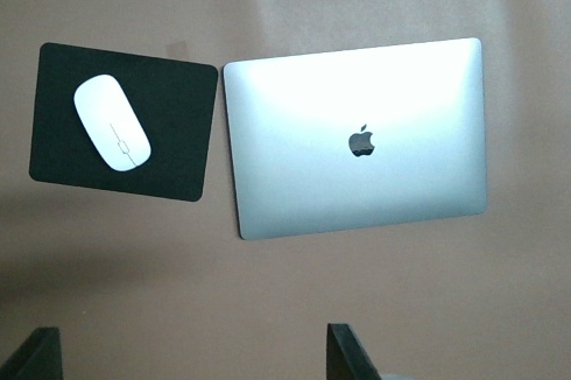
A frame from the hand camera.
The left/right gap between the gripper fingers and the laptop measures 17 centimetres to the right.
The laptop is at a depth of 53 centimetres.
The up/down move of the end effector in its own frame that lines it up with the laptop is 6 centimetres up.
